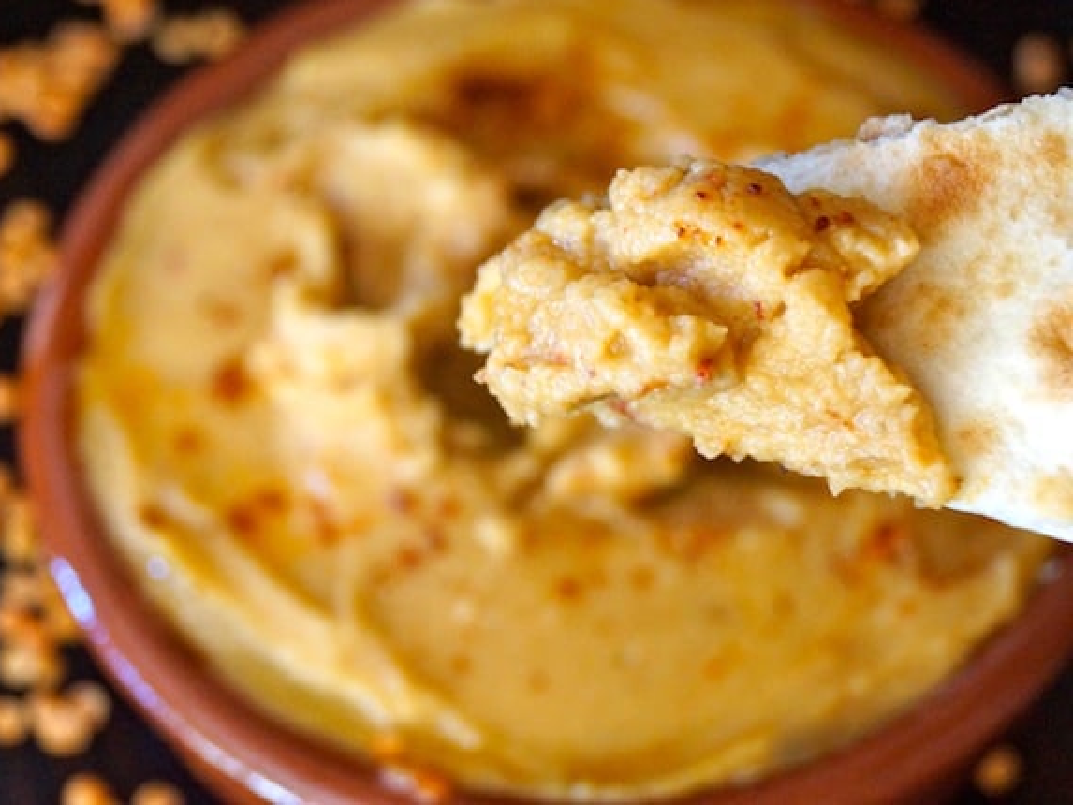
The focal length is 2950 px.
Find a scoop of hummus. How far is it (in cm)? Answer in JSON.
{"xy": [710, 324], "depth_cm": 23.9}
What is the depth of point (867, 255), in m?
0.238
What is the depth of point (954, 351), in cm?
24.4
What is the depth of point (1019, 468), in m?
0.241
